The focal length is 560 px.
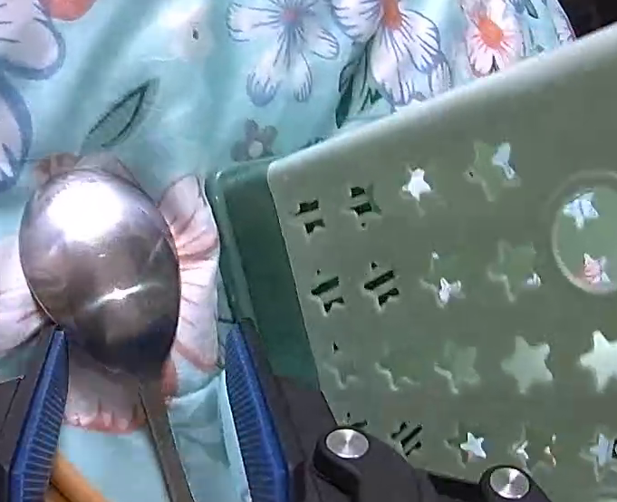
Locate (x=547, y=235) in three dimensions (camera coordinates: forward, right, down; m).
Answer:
(0.096, 0.045, -0.002)

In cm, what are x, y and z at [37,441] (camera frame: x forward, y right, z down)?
(8.1, -4.3, 3.3)

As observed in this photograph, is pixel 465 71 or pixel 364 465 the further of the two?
pixel 465 71

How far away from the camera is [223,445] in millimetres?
135

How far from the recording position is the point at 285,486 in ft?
0.256

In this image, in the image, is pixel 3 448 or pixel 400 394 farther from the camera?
pixel 400 394

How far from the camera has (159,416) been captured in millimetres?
124

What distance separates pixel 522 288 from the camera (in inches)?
4.02

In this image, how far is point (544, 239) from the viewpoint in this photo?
0.097m

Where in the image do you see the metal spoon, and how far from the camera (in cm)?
[102, 260], 11.5 cm

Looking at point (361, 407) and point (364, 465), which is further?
point (361, 407)

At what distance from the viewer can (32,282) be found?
106 millimetres

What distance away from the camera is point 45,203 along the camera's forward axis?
110 millimetres

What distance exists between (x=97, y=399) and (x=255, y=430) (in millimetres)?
46

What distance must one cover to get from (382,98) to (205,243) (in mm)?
103

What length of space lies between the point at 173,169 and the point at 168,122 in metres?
0.012

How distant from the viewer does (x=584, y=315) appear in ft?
0.308

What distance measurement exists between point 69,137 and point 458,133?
0.085m
